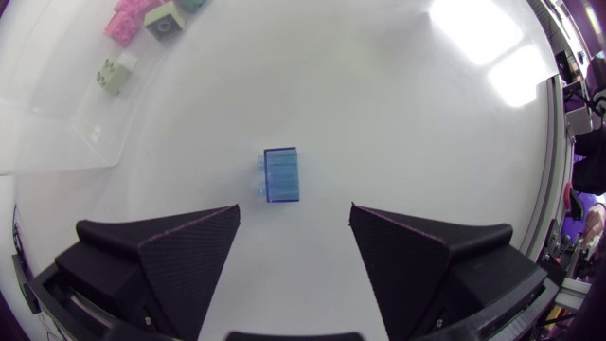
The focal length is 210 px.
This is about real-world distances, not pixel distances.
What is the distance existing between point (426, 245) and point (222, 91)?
0.17 meters

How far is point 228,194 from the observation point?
15.4cm

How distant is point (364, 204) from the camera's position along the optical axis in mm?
150

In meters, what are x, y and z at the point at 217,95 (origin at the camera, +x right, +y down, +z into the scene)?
(-0.062, -0.048, 0.162)

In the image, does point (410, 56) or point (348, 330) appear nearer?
point (348, 330)

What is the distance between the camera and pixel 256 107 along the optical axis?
160 mm

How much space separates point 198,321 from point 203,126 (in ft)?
0.45

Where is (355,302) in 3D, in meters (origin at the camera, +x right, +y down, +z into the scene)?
(0.051, 0.122, 0.141)

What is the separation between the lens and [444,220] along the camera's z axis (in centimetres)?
14.6

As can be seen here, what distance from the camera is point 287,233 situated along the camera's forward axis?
0.491 feet

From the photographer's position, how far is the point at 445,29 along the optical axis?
165 millimetres

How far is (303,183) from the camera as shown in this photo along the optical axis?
0.502 ft

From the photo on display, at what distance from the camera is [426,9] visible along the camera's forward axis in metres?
0.17

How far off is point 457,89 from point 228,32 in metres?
0.23

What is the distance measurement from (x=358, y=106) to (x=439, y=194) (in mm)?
102

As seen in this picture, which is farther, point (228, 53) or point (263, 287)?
point (228, 53)

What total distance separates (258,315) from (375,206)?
0.438ft

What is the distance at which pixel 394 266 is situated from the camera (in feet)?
0.20

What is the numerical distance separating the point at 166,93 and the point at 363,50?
178 mm

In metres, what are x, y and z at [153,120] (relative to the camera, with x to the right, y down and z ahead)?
(-0.126, -0.030, 0.161)
